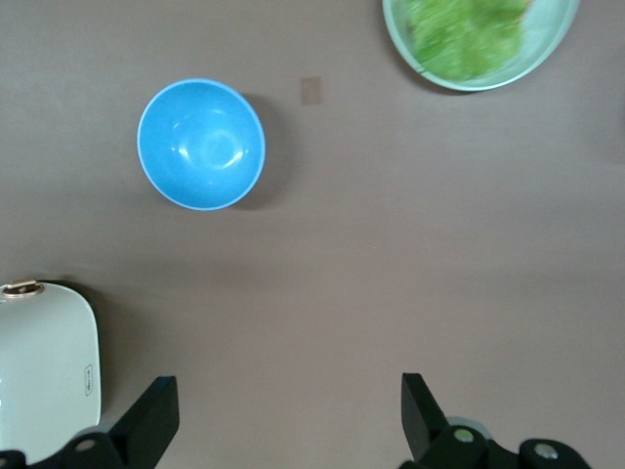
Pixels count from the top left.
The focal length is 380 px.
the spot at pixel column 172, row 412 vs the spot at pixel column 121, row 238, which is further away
the spot at pixel column 121, row 238
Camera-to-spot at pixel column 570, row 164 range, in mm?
449 millimetres
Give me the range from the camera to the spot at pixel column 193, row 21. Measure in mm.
420 millimetres
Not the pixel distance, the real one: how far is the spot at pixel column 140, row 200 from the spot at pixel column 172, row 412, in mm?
380 millimetres
